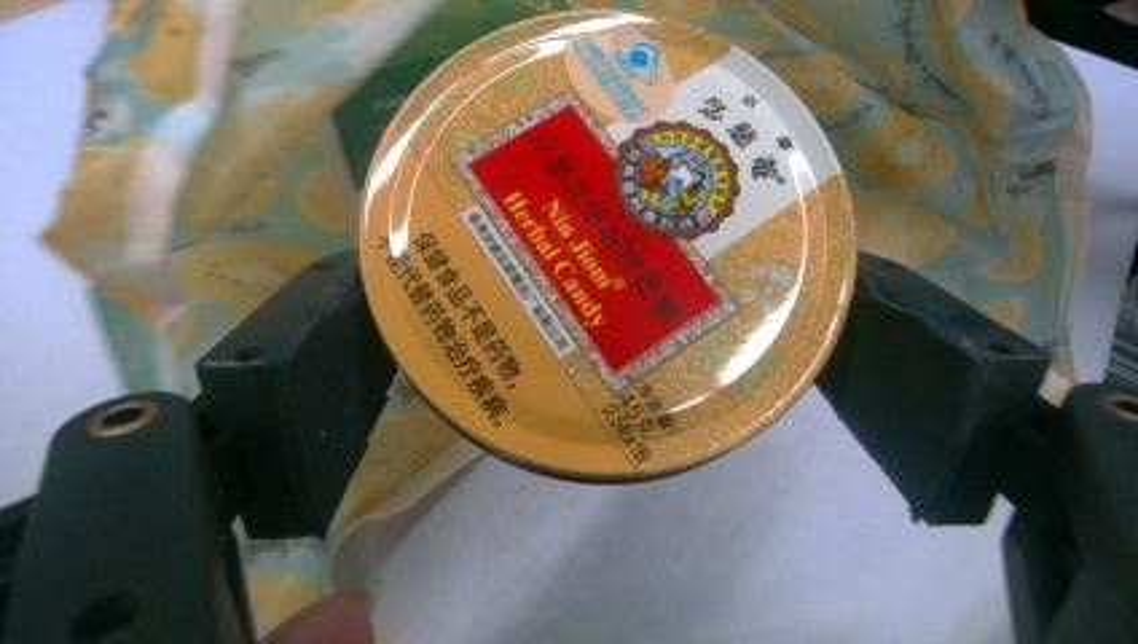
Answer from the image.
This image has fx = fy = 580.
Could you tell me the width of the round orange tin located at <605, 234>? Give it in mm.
~69 millimeters
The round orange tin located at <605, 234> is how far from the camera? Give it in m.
~0.082 meters
